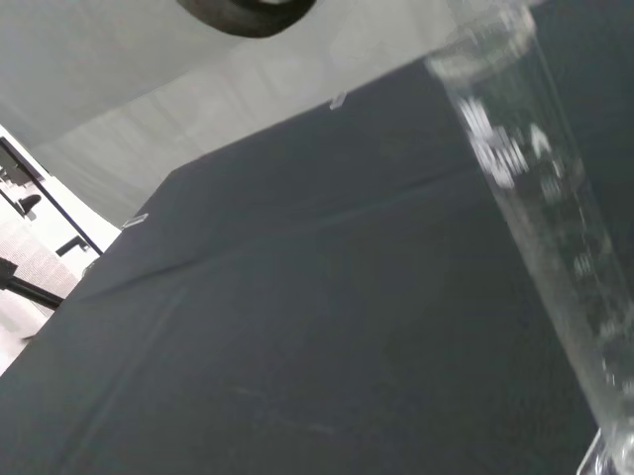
Query: Where along the depth axis is the spot at column 98, row 442, counting from the camera? [centimetres]
Result: 48.9cm
Query: Where along the depth axis is the spot at column 278, row 107, counting from the camera? [centimetres]
Result: 185.3cm
Query: Where along the depth axis is the spot at column 422, row 142, counting from the camera? [centimetres]
Result: 59.9cm
Query: Where along the depth axis is the spot at column 287, row 365, counting from the camera? [centimetres]
Result: 43.6cm
Query: Where along the depth axis is the spot at column 181, row 255, counting from the camera? [centimetres]
Result: 70.1cm
Query: Where along the depth axis is the spot at column 307, row 49, counting from the camera? [centimetres]
Result: 169.6cm
Query: Estimate the distance from the camera to the spot at column 455, row 124. [centimetres]
Result: 59.6cm
